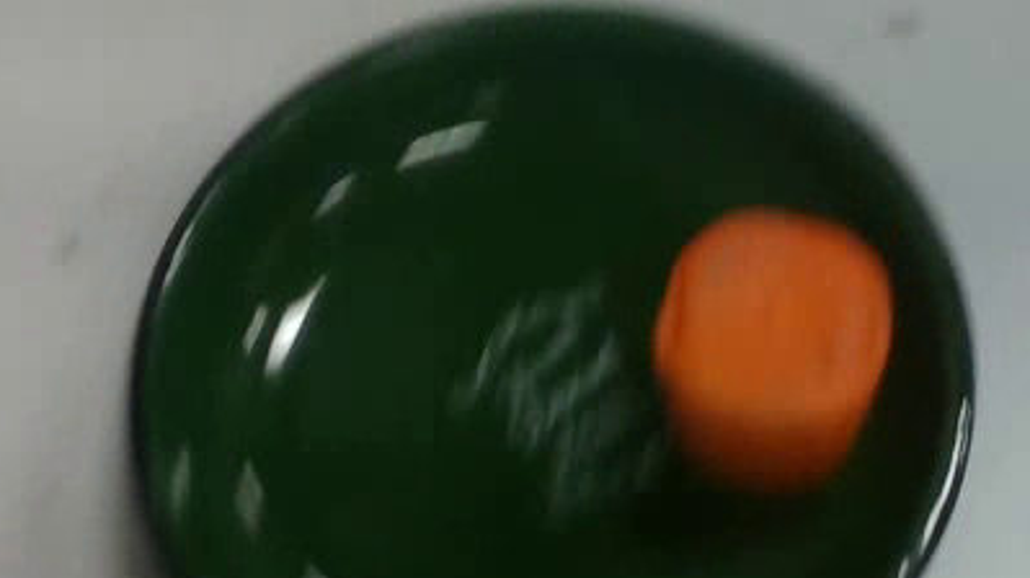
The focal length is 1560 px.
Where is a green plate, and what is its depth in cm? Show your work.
Location: (419, 499)
Endpoints: (132, 392), (971, 392)
Apparent size = 971 - 132 = 839 px
Actual size ≈ 21.9 cm
Distance = focal length · actual size / apparent size = 1560 · 21.9 / 839 = 40.7 cm
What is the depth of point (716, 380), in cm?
37.3
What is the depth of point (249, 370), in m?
0.427
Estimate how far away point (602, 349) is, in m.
0.434
